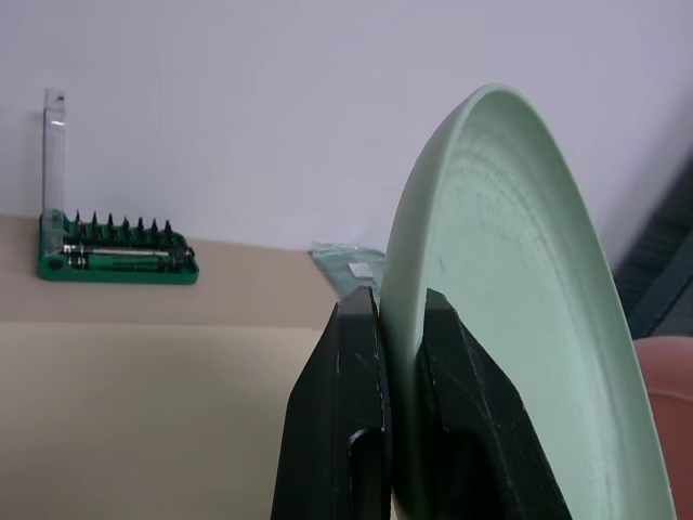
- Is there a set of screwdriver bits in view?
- Yes, there is a set of screwdriver bits in view.
- Using depth, how far is the green plate at (508, 303) from the green tool holder at (117, 250) in cm?
- 41.6 centimeters
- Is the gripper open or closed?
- Closed on an object
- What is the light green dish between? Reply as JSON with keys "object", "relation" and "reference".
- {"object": "light green dish", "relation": "between", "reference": "black gripper fingers"}
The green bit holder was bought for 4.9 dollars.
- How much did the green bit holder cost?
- The green bit holder cost 4.9 dollars.
